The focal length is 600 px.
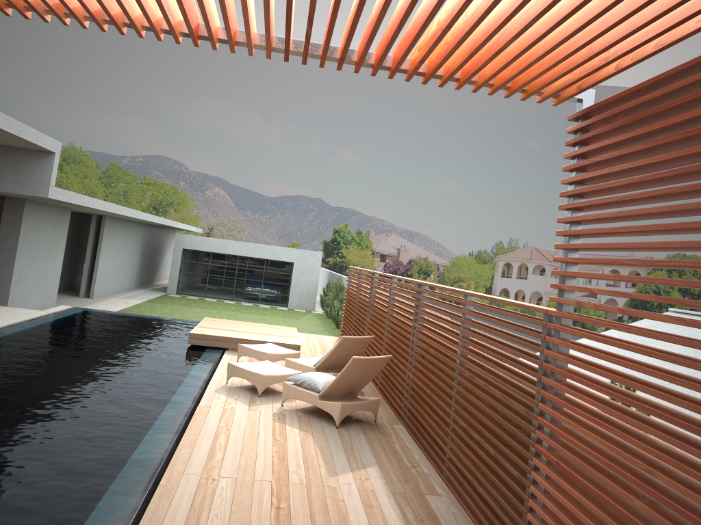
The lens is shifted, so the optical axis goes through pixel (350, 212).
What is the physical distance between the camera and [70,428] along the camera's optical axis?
566 cm

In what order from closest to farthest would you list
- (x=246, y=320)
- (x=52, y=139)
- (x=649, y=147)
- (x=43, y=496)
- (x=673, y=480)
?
(x=673, y=480), (x=649, y=147), (x=43, y=496), (x=52, y=139), (x=246, y=320)

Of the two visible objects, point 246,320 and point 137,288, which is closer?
point 246,320

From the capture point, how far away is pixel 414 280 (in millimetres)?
7708

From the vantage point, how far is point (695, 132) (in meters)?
2.73

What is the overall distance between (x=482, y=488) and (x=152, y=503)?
8.05 feet

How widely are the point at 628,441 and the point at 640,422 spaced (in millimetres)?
132

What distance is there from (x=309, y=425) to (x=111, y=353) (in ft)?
13.5

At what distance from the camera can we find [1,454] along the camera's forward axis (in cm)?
483

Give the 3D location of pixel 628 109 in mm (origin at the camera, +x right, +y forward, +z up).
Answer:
(1532, 3331, 563)

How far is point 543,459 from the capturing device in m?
3.78

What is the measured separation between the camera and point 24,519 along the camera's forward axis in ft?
12.7

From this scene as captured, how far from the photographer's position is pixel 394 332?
8.46 metres

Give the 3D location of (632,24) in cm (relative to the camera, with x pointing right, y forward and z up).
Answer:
(128, 273, 85)

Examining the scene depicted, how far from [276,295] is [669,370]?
26.1m

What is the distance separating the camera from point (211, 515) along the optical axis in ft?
13.9

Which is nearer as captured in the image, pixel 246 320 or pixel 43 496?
pixel 43 496

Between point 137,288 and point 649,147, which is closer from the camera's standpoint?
point 649,147

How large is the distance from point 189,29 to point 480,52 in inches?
65.8

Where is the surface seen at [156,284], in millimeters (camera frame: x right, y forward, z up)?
(-10253, 31960, -3822)

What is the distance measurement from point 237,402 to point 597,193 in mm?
5270

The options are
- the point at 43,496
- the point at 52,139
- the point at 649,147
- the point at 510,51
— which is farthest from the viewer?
the point at 52,139

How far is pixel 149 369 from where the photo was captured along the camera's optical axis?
8557 millimetres
